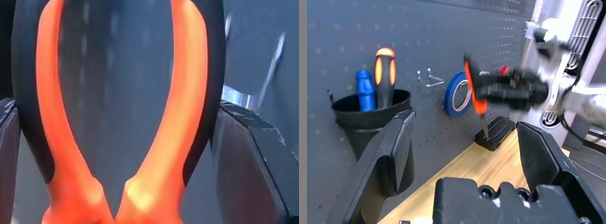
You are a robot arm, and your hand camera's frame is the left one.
Could you work out the distance between the pliers at (174, 122) and the surface at (157, 178)?

0.017 m

From the surface at (102, 59), how far is the surface at (101, 84)?

0.018 m

Which object, the surface at (19, 208) or the surface at (157, 178), has more distance to the camera?

The surface at (19, 208)

What's the spatial distance between the surface at (52, 140) and the surface at (130, 56)?

0.143 m

Depth of the pliers at (174, 122) from the viewer?

0.126 m

How far away from the viewer does the surface at (101, 84) sit?

0.281 m

